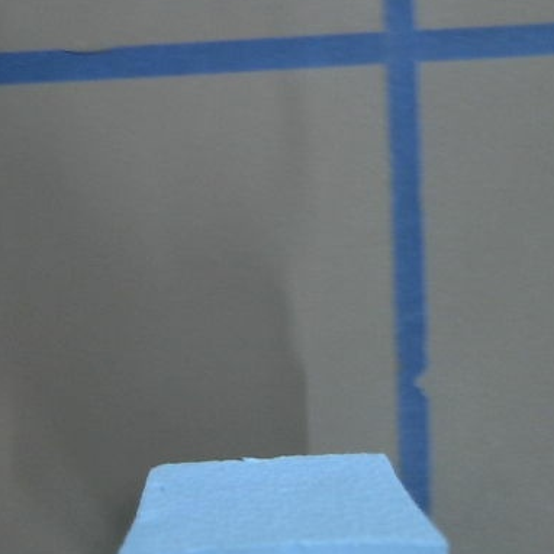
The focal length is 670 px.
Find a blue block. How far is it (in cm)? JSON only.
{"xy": [329, 506], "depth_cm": 15.8}
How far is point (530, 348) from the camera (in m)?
0.21
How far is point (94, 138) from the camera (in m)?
0.21
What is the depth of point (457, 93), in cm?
21.4
